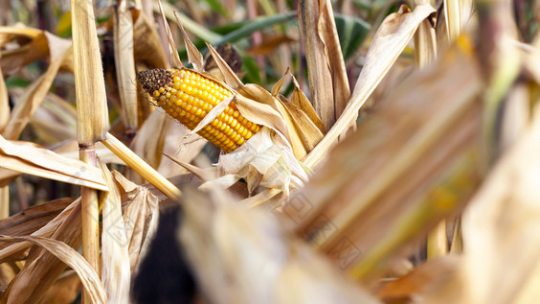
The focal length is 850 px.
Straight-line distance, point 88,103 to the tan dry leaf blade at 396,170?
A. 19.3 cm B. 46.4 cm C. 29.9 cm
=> B
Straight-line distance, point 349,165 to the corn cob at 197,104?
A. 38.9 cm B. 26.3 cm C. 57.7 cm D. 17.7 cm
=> A
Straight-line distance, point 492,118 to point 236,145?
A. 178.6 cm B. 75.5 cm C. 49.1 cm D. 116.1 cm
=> C
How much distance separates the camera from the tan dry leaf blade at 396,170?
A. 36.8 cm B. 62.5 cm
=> B
